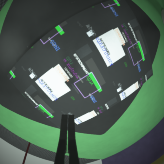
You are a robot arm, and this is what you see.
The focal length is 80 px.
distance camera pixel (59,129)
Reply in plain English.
That's 0.207 metres.
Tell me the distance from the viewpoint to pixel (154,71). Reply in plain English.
0.173 metres.
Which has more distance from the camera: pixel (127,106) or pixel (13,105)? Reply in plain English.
pixel (127,106)
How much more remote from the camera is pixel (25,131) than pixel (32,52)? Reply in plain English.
The gap is 0.116 metres.
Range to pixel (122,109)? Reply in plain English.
Somewhere near 0.205 metres.
